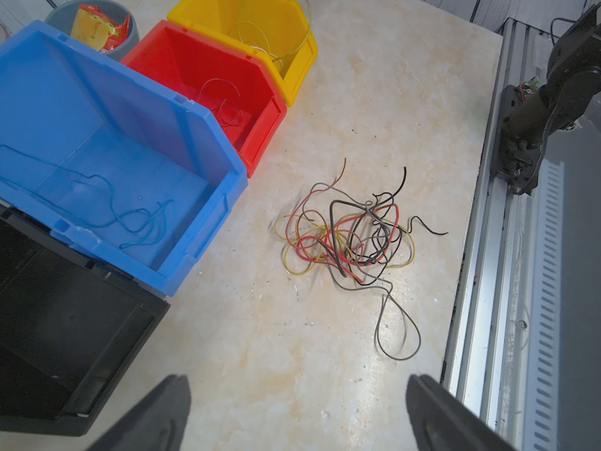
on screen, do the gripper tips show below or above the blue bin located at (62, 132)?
below
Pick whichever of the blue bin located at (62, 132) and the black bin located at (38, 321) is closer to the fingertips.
the black bin
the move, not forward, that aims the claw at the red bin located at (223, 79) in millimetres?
91 millimeters to the left / 114 millimeters up
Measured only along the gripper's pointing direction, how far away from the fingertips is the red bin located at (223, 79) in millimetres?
331 millimeters
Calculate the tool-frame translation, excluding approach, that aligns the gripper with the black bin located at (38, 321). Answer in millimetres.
259 millimeters to the left / 98 millimeters down
